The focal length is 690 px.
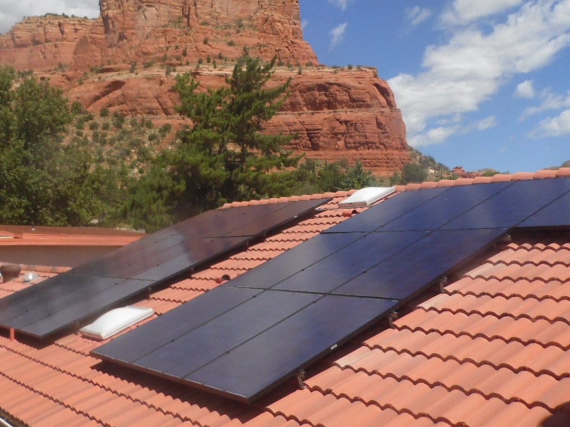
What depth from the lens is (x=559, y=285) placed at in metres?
5.38

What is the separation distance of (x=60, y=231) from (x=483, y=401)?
2592 centimetres

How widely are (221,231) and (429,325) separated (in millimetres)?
6001

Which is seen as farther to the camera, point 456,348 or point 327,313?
point 327,313

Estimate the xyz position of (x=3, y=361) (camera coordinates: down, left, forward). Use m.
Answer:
(1.79, 3.39, 8.59)

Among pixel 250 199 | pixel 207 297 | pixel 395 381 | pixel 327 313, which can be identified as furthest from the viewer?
pixel 250 199

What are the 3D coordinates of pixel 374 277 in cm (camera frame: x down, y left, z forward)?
(59, -84, 641)

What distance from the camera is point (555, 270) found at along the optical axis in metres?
5.72

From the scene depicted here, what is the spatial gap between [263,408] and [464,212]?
3.61 metres

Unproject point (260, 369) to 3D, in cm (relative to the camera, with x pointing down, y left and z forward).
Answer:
(119, 18, 530)

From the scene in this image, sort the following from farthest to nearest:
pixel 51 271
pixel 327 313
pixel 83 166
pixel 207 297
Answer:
pixel 83 166 > pixel 51 271 > pixel 207 297 > pixel 327 313

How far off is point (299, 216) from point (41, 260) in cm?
1499

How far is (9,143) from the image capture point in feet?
144

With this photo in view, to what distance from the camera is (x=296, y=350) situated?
17.8 ft

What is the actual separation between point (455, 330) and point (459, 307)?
40cm

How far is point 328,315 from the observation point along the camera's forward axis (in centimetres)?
584

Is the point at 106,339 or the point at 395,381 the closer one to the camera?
the point at 395,381

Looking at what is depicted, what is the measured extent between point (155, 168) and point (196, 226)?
22545 millimetres

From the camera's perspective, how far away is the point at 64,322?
8595 mm

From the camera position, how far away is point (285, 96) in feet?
145

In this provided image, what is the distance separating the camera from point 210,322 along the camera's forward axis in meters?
6.61

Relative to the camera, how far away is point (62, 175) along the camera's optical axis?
4354 centimetres

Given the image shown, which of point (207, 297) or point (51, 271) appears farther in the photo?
point (51, 271)
